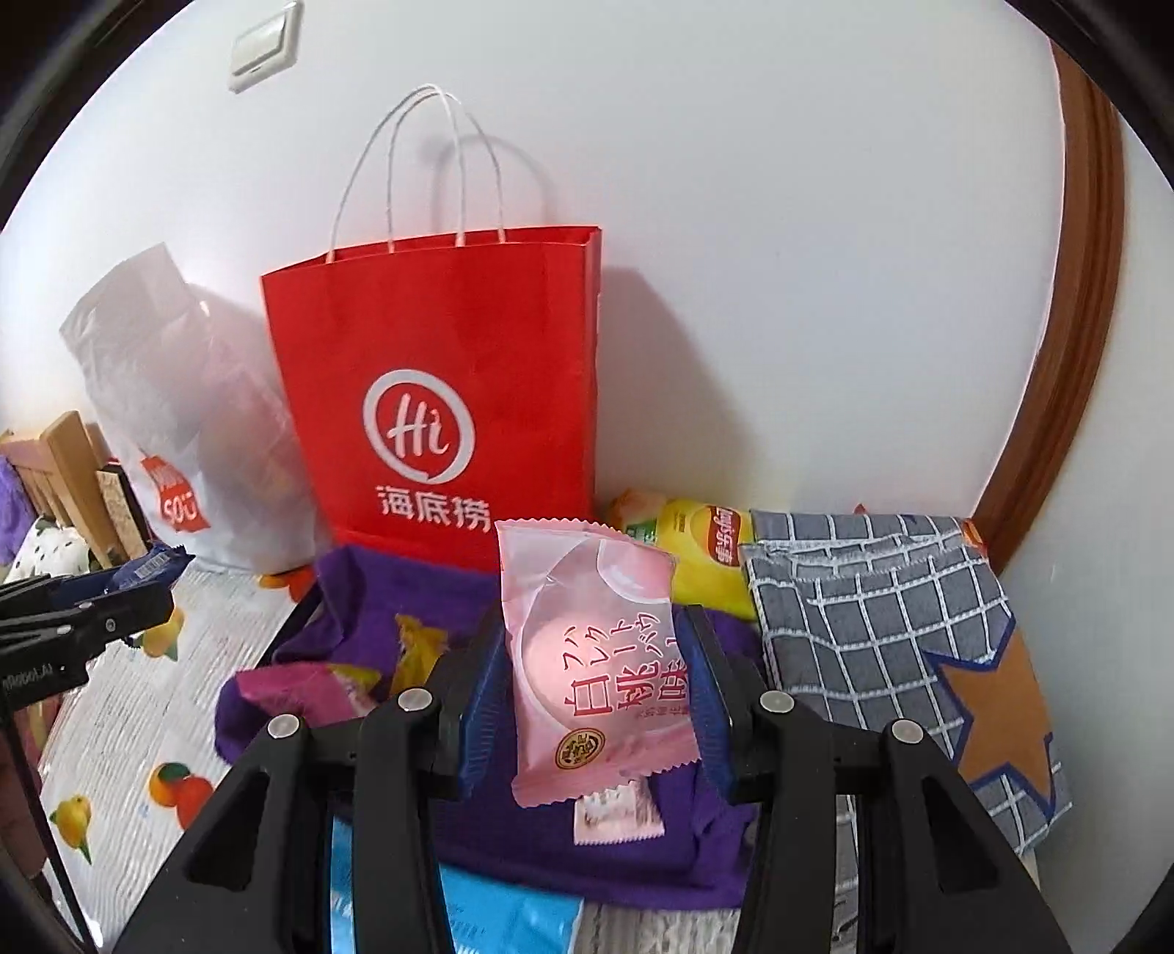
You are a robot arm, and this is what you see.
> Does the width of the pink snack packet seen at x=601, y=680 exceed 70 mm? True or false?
False
